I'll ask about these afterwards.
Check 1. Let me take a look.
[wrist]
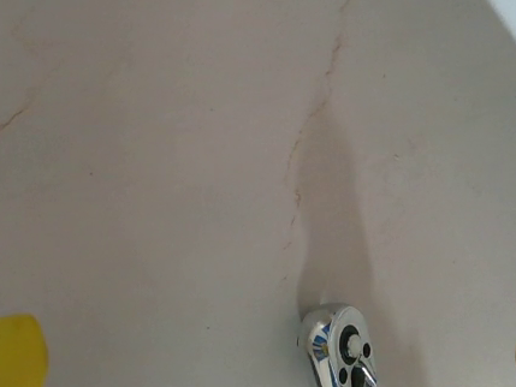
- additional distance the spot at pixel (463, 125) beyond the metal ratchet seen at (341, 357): 2.8 cm
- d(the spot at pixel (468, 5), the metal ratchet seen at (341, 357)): 15.2 cm
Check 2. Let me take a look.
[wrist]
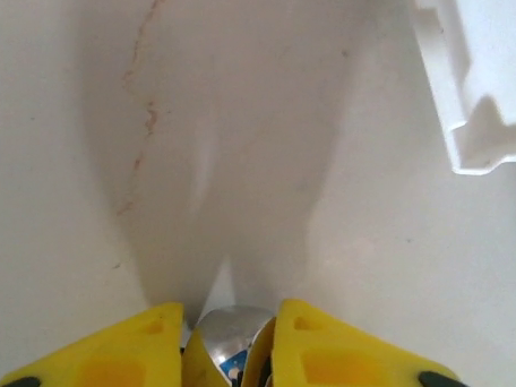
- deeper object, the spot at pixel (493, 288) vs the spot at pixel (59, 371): the spot at pixel (493, 288)
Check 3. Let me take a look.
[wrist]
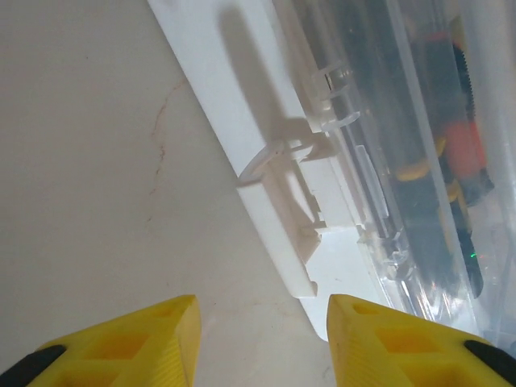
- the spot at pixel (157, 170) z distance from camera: 14.3 cm
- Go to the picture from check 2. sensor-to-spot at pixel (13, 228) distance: 8.0 cm
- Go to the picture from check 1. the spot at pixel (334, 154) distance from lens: 18.6 cm
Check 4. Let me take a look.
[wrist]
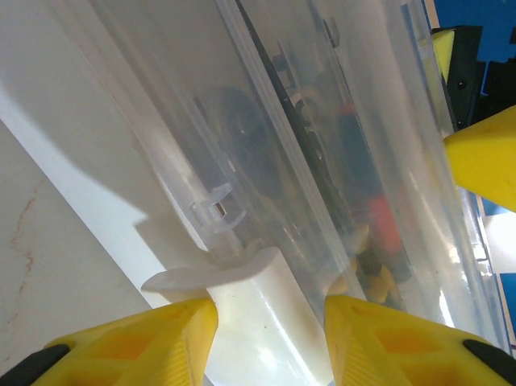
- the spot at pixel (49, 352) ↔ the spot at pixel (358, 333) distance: 6.2 cm
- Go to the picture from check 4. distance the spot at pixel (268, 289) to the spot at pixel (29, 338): 8.7 cm
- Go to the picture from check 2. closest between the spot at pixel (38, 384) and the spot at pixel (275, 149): the spot at pixel (38, 384)
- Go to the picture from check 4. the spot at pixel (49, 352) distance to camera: 6.1 cm
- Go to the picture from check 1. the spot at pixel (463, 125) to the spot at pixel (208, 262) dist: 11.8 cm
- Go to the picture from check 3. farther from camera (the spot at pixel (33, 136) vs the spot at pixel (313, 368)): the spot at pixel (313, 368)
